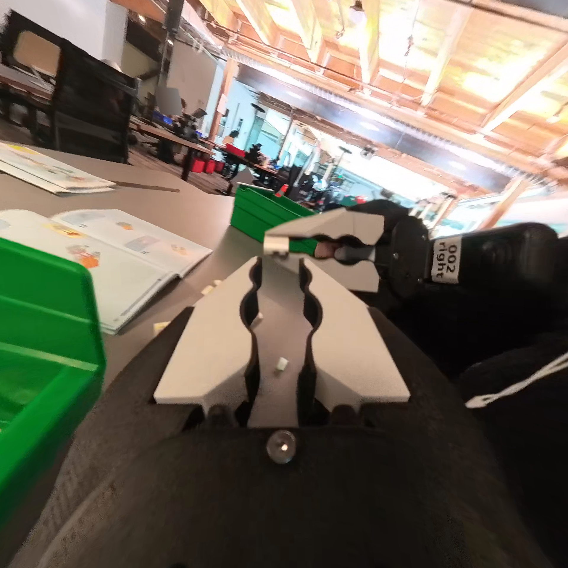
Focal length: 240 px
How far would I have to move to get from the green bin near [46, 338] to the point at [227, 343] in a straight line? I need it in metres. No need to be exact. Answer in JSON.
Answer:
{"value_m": 0.10}
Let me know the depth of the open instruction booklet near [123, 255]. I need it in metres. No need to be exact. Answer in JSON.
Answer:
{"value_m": 0.27}
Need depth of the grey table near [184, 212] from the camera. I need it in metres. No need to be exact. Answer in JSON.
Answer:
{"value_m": 0.54}
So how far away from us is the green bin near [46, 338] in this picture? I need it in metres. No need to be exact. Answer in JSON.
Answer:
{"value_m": 0.11}
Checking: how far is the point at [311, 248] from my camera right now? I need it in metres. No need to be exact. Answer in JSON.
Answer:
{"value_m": 0.49}
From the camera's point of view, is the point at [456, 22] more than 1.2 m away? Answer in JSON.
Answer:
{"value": true}
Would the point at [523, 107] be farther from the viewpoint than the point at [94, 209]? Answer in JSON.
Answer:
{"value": true}
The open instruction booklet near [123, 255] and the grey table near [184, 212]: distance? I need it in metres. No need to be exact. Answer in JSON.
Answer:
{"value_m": 0.30}
